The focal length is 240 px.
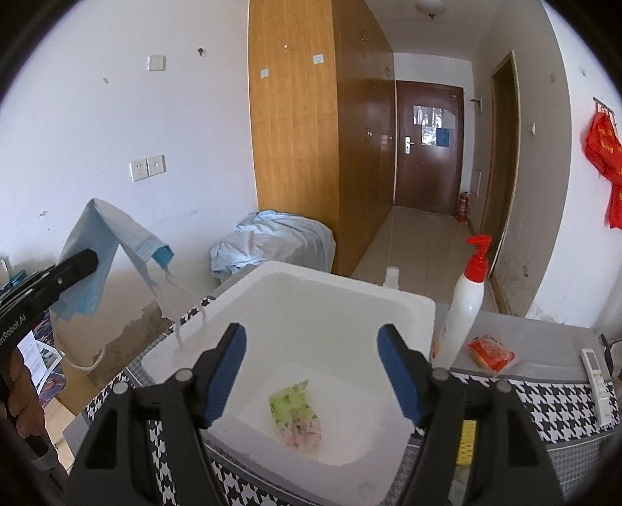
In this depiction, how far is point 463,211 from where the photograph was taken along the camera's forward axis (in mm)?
2867

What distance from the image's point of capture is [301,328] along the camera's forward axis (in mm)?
257

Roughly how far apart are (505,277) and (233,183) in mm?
2039

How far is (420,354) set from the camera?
83mm

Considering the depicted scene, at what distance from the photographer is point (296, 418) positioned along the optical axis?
20.6 centimetres

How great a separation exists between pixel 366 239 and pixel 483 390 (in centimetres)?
213.2

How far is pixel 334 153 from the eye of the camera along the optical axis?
3.909ft

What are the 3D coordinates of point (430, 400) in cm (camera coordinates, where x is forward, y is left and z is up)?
(6.1, -3.9, -4.4)

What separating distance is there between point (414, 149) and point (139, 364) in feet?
12.324

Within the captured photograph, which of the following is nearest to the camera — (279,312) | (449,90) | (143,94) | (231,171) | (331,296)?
(331,296)

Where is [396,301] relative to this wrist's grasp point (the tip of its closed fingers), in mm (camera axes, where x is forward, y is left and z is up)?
(61, -71, 6)

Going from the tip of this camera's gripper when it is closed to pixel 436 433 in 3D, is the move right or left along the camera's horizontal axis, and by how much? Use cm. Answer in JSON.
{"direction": "right", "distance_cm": 3.2}

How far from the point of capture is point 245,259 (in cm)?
115.0

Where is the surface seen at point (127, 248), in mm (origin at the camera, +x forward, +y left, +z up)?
(113, 112, 10)

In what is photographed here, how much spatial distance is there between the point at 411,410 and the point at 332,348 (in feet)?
0.623

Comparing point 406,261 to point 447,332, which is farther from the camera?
point 406,261

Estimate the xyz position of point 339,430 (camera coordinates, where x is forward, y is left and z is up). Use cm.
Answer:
(21.2, -3.1, -17.8)

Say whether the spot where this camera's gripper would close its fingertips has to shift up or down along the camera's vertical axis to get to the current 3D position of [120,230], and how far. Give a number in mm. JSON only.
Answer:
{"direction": "up", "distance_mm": 58}

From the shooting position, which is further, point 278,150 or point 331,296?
point 278,150

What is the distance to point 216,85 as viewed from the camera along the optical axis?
96.2 centimetres

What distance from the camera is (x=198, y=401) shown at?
61 mm

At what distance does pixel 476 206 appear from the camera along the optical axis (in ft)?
8.041

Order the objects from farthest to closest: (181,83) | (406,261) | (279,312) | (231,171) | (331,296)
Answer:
(406,261)
(231,171)
(181,83)
(279,312)
(331,296)

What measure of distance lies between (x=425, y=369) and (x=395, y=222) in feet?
10.171

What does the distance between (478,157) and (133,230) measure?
3.453 metres

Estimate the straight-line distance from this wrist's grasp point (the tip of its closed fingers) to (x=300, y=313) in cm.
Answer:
12.0

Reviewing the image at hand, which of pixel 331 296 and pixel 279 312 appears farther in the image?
pixel 279 312
